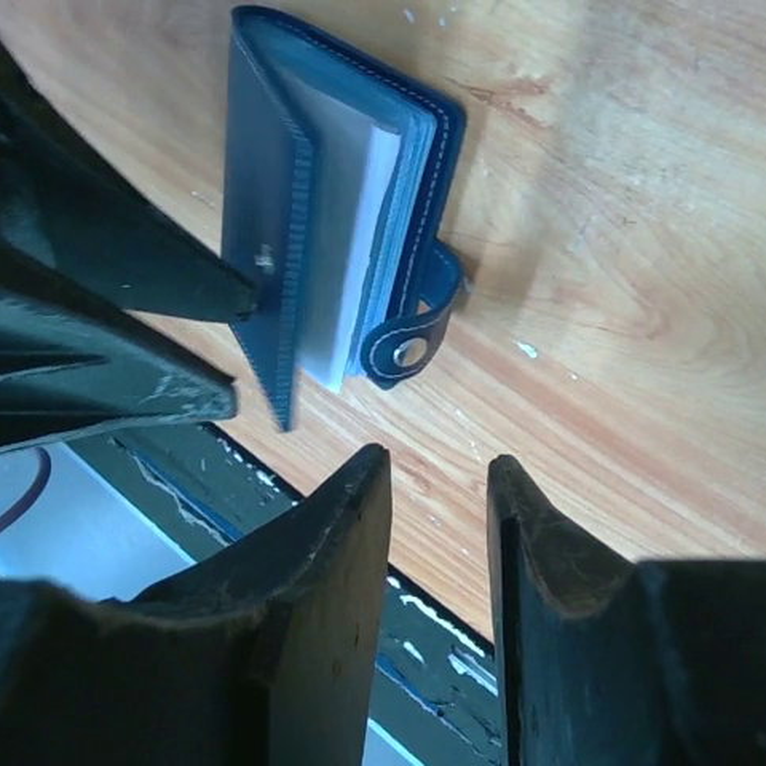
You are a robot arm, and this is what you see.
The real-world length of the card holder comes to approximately 104 millimeters.
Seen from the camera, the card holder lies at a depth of 181 millimeters.
